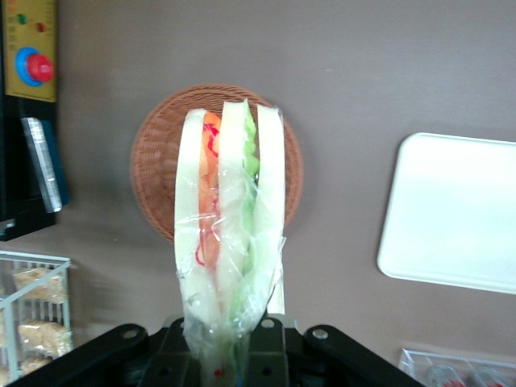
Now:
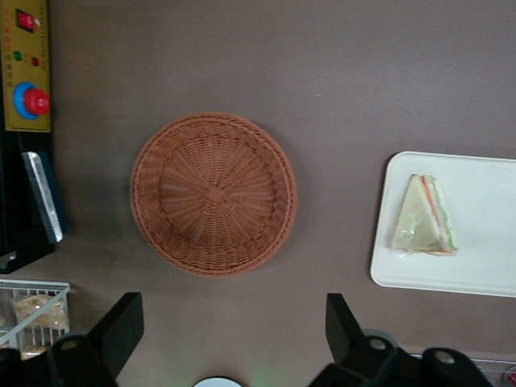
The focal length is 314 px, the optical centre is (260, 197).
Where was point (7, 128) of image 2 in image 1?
[8, 93]
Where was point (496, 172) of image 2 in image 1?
out of view
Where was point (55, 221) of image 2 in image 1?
[52, 189]
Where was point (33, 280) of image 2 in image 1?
[34, 253]
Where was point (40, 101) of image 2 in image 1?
[44, 67]
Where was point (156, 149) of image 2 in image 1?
[158, 121]
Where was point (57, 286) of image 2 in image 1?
[58, 260]
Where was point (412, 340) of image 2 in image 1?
[421, 337]
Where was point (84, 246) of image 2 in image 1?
[84, 221]
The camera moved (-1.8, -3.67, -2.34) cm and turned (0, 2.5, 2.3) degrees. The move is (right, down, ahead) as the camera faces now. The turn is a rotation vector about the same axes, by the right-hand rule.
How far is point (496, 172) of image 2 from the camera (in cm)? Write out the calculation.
Same point in image 1: out of view, so can't triangulate
Depth by eye ≈ 55.9 cm
